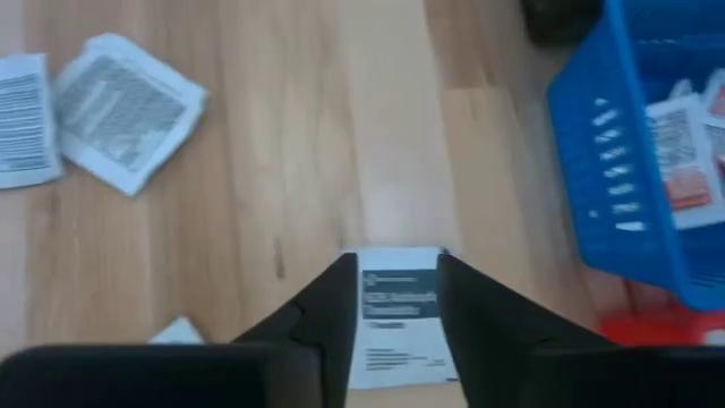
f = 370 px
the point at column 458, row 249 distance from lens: 0.17 meters
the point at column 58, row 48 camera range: 0.15 meters
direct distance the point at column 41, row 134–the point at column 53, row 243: 0.04 meters
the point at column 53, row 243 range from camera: 0.14 meters
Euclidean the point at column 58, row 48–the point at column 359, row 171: 0.14 meters
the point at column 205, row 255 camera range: 0.15 meters
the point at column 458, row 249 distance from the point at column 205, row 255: 0.11 meters
